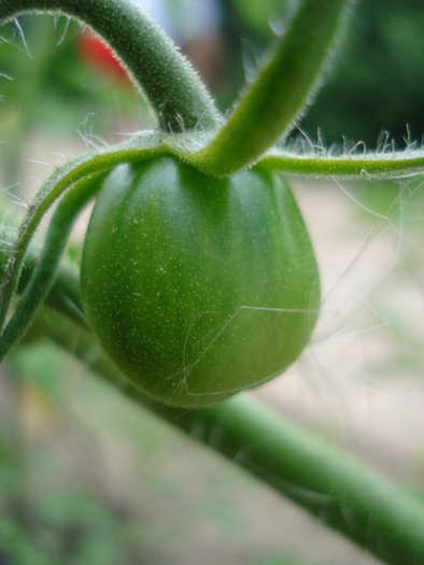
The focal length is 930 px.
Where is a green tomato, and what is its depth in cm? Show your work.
Location: (197, 279)
Edges: (119, 167), (268, 378)
Size in pixels = √((268 − 119)² + (378 − 167)²) = 258 px
Physical size ≈ 2.6 cm
Distance from the camera = focal length × physical size / size in pixels = 930 × 2.6 / 258 = 9.4 cm
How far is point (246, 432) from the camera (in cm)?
10.6
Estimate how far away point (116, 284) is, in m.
0.093
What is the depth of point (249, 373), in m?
0.096
